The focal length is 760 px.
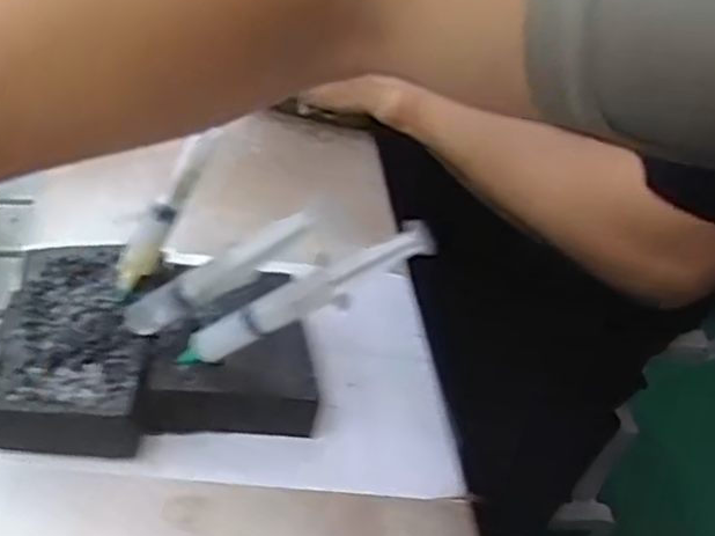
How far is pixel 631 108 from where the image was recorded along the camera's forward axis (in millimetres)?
241

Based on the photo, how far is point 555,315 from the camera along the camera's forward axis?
34.33 inches

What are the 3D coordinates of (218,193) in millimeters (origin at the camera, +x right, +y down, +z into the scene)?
(-97, -47, 524)

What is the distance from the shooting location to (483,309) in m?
0.888

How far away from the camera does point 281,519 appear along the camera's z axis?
0.356 m

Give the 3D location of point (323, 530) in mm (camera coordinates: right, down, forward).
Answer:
(-17, 128, 354)

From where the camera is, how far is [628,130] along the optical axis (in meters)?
0.247

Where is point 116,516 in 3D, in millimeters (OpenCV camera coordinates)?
(-116, 119, 339)

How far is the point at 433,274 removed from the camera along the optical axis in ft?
2.914

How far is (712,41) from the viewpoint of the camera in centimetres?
22.3

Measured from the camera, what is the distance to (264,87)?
0.946 feet

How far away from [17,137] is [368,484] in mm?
230

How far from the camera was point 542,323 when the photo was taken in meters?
0.875

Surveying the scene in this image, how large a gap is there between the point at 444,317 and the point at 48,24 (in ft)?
2.228

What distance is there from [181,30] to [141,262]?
6.88 inches

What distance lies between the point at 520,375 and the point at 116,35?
0.691 meters
